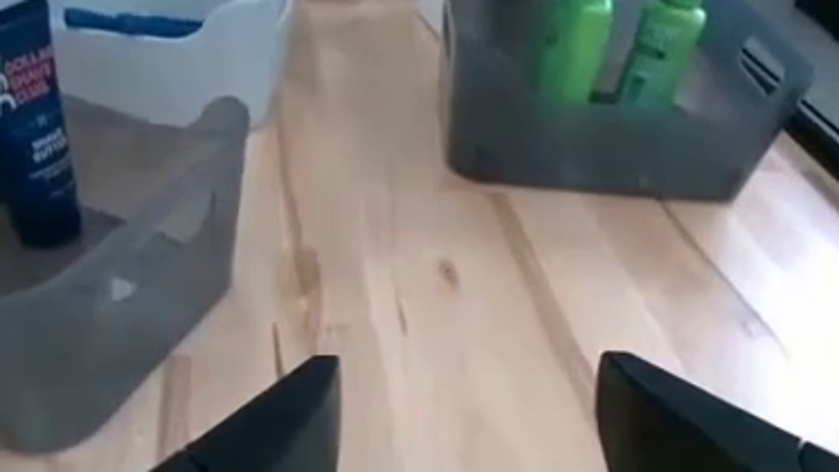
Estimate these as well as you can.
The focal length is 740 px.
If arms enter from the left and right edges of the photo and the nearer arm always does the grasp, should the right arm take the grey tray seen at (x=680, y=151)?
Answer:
yes
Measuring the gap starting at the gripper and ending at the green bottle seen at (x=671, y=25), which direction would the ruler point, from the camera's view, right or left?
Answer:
right
